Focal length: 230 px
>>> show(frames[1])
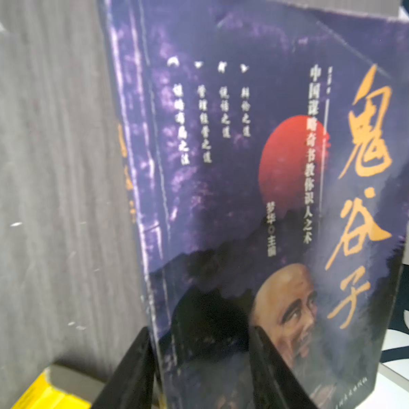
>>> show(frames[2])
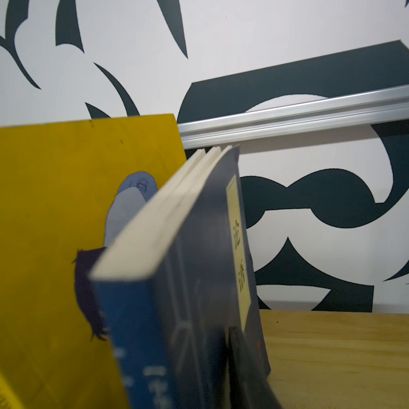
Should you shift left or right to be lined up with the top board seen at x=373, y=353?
right

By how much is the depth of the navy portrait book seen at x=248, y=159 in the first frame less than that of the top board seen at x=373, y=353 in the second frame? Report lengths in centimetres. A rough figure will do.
12 cm

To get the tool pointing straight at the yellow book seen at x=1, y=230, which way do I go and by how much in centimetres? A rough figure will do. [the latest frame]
left 6 cm, up 5 cm

